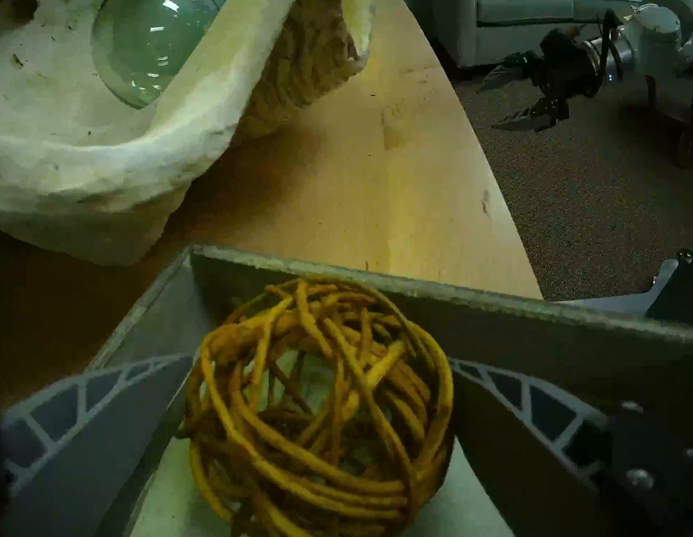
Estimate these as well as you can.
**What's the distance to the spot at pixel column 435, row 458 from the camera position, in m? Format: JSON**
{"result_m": 0.08}

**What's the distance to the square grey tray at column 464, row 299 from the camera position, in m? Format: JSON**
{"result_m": 0.11}

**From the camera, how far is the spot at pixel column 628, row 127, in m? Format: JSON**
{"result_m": 1.53}

